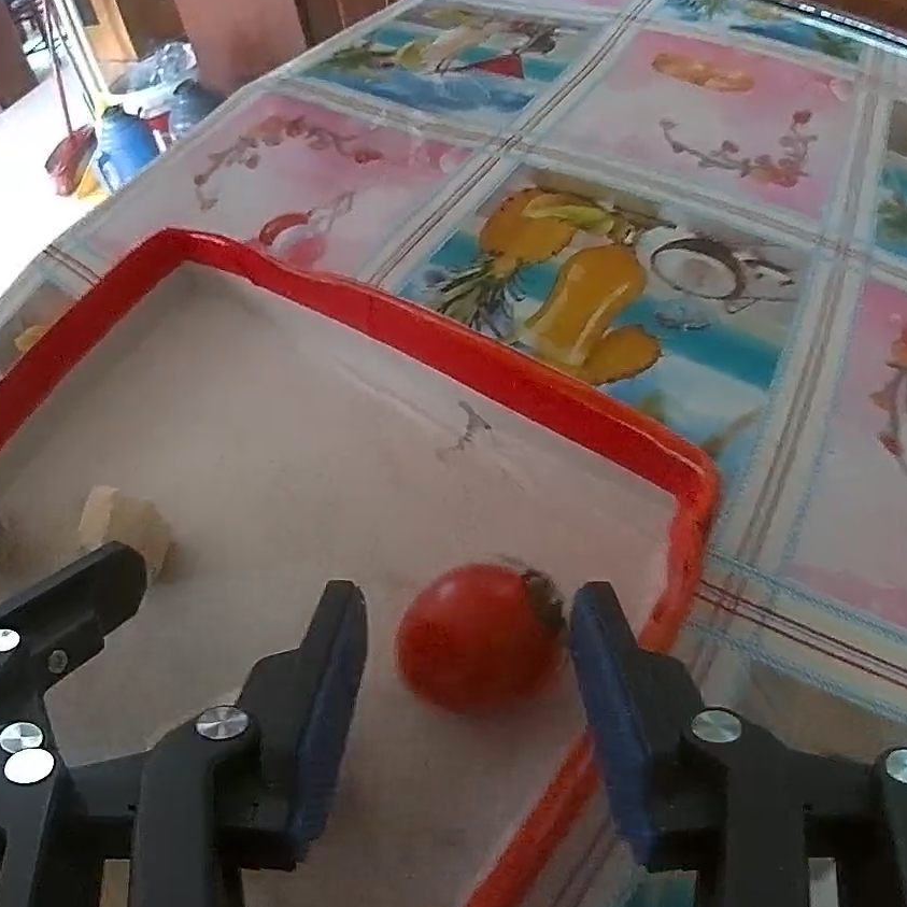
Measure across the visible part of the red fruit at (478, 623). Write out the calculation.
Actual span ≈ 2.8 cm
Edge pixels: (465, 566), (496, 703)
Span in the image = √((496 - 465)² + (703 - 566)²) = 140 px
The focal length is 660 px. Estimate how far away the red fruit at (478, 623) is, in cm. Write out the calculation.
Depth = focal length × actual span / span in the image = 660 × 2.8 / 140 = 13.2 cm
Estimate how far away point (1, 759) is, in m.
0.062
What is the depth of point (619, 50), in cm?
30.5
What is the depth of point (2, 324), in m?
0.226
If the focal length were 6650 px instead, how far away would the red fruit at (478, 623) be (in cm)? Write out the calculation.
Depth = focal length × actual span / span in the image = 6650 × 2.8 / 140 = 133.0 cm
